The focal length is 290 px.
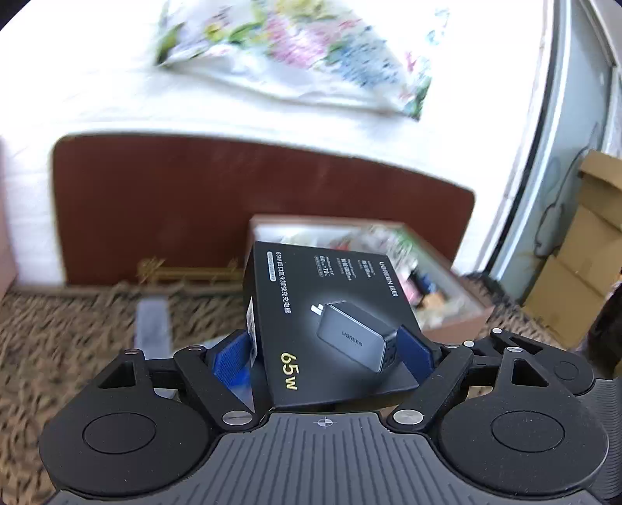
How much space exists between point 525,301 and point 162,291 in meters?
1.426

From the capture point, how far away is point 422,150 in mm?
550

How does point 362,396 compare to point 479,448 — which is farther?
point 362,396

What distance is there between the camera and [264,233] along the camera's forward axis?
0.452m

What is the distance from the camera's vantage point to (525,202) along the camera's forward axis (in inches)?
30.31

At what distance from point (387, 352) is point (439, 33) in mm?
550

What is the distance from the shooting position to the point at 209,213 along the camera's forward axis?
42.3cm

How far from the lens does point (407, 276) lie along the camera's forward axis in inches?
16.31

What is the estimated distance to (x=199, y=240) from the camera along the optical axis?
1.433 ft

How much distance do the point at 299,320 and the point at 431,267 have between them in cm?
39.4

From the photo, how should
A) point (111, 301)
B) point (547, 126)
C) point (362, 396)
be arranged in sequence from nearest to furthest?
point (362, 396) → point (111, 301) → point (547, 126)

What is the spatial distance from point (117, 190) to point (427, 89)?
1.788 feet

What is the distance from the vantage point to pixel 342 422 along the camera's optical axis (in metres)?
0.061

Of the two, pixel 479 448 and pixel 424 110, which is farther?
pixel 424 110

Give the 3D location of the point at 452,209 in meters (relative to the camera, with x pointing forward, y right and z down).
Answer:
(0.610, 0.297, -0.124)

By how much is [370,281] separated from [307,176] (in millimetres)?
329

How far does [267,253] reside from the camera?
16.4 centimetres

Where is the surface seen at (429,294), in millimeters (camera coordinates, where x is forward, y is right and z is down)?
(411, 160, 46)

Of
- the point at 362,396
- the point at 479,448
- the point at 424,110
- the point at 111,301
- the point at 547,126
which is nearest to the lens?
the point at 479,448

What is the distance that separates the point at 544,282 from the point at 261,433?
4.615ft

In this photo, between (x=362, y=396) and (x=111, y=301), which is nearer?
(x=362, y=396)

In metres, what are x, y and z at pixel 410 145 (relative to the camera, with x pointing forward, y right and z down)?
(0.533, 0.178, -0.239)

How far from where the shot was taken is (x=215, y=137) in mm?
371
